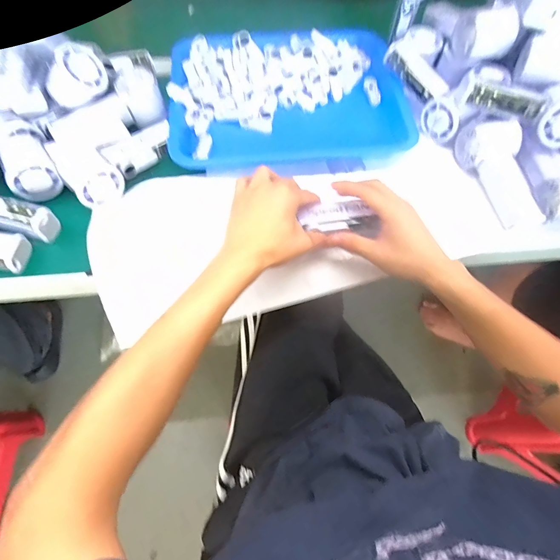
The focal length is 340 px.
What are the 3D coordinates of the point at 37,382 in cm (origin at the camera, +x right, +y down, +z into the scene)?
(-73.2, 30.9, 102.4)

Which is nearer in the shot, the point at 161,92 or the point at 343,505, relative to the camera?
the point at 343,505

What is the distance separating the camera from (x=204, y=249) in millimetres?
456

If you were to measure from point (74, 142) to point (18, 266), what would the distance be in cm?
17.2

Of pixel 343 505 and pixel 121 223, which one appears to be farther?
pixel 121 223

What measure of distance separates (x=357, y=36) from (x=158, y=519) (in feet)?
3.87

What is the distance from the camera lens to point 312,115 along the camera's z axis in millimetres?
504

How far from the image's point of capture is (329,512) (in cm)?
35.1

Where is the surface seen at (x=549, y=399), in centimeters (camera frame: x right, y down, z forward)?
(26.5, 11.8, 33.4)

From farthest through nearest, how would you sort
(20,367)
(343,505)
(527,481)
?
(20,367) → (343,505) → (527,481)

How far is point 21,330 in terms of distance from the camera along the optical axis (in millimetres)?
924

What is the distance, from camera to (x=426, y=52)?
0.48 meters

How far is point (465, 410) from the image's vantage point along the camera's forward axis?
1058 millimetres

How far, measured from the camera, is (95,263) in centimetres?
39.7

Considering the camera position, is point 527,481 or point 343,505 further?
point 343,505

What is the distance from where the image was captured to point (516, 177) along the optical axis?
0.42 metres

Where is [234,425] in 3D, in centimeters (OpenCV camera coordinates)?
(-6.3, 20.0, 46.7)

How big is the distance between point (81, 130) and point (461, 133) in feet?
1.63

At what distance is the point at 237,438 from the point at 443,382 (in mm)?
861

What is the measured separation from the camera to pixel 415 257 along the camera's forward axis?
341 mm

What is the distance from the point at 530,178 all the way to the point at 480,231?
87mm

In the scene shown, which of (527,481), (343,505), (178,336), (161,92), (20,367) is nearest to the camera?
(178,336)

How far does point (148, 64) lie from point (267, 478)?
58.9 centimetres
